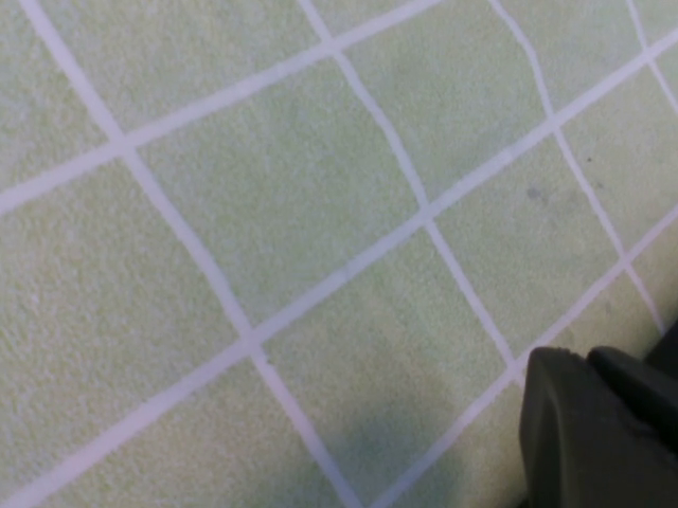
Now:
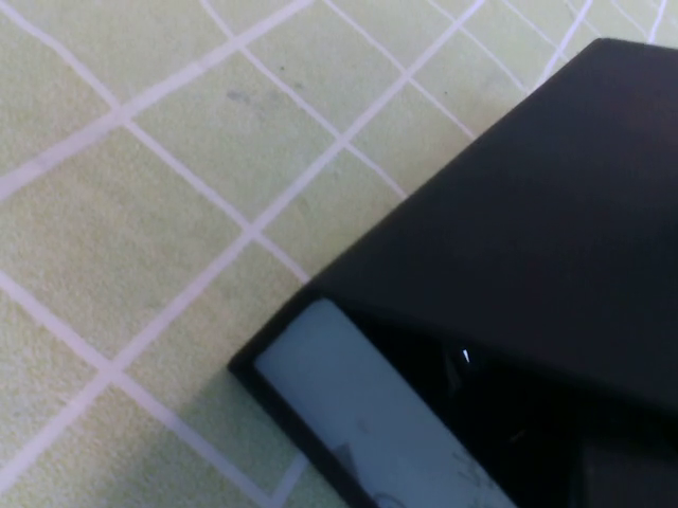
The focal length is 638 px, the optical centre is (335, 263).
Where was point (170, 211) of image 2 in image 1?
[446, 338]
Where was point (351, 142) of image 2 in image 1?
[632, 264]
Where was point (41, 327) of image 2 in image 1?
[315, 462]
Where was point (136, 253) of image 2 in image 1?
[407, 386]
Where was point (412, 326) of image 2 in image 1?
out of view
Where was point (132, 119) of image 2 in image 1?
[434, 219]
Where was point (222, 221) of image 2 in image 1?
[490, 355]
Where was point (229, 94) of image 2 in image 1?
[529, 192]
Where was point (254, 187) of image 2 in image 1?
[528, 315]
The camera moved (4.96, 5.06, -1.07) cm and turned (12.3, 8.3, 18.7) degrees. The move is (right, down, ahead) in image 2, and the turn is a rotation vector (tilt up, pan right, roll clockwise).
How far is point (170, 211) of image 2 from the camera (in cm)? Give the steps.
Same point in image 1: (446, 338)
Lens distortion: small
Without the rotation = (446, 338) rotated by (-12.3, -8.3, -18.7) degrees = (398, 451)
Disparity in y = 451 - 211 = 240 px
Pixels from centre = 451 - 263 = 188 px
Depth = (focal length · move down - pixels from centre · move ahead) / disparity = (638 · 5.06 - 188 · (-1.07)) / 240 = (3228.28 - (-201.16)) / 240 = 3429.44 / 240 = 14.3 cm
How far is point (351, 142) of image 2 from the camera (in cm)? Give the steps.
Same point in image 1: (632, 264)
Lens distortion: small
Without the rotation = (632, 264) rotated by (-12.3, -8.3, -18.7) degrees = (536, 319)
Disparity in x = 536 - 351 = 185 px
Pixels from centre = 536 - 335 = 201 px
Depth = (focal length · move right - pixels from centre · move ahead) / disparity = (638 · 4.96 - 201 · (-1.07)) / 185 = (3164.48 - (-215.07)) / 185 = 3379.55 / 185 = 18.3 cm
